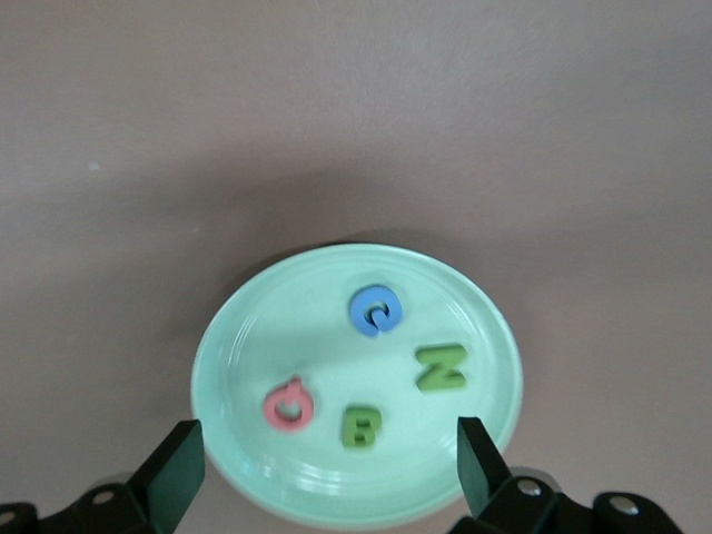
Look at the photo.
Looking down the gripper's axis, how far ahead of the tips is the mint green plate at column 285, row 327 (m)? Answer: 0.104 metres
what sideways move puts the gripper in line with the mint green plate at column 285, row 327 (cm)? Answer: left 3.3 centimetres
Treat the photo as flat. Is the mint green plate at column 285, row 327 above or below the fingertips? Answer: above
